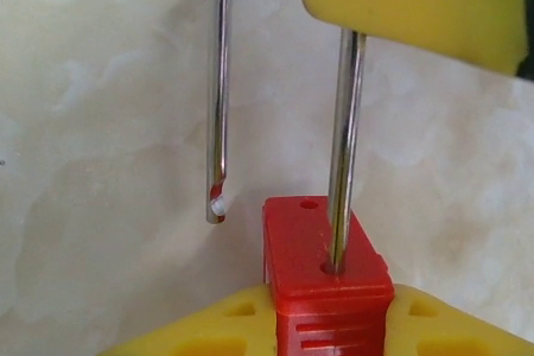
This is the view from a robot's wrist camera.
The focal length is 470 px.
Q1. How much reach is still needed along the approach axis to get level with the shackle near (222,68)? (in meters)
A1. 0.035 meters

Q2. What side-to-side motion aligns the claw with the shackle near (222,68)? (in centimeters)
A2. left: 2.5 centimeters

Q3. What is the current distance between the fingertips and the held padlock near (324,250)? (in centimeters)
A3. 1.4 centimeters

